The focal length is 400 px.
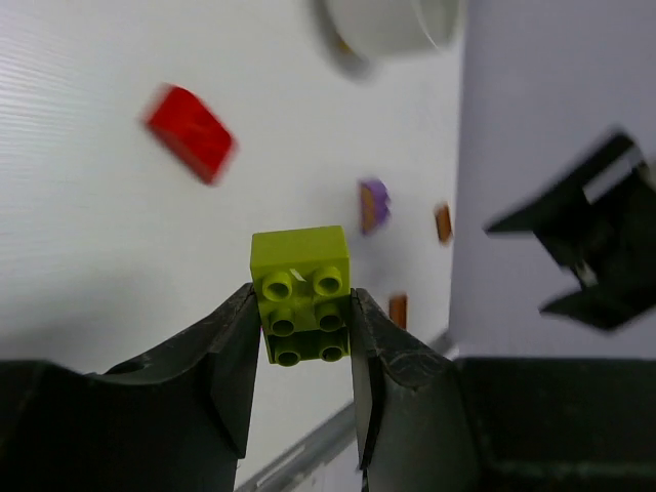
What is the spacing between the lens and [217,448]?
0.086m

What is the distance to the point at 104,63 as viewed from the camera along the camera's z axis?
220 millimetres

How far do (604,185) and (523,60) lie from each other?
1.660 feet

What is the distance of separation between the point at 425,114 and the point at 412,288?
0.859 ft

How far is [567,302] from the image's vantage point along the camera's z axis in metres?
0.265

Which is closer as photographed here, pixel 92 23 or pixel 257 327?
pixel 257 327

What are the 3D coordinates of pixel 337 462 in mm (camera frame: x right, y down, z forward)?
(21, 251, 473)

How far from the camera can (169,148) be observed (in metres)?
0.257

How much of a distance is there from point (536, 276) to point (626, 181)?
0.468 meters

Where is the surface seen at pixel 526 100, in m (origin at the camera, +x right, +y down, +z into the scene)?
(0.367, -0.266, 0.711)

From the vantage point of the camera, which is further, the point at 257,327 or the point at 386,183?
the point at 386,183

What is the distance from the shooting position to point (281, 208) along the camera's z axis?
0.352m

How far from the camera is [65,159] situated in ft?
0.687

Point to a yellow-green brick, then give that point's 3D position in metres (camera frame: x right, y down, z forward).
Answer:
(300, 277), at (-0.006, 0.009, 0.131)

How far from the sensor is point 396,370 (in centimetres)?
7.2

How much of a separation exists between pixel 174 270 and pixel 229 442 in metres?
0.193

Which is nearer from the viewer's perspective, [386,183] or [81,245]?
[81,245]

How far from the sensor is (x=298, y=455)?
1.360 feet
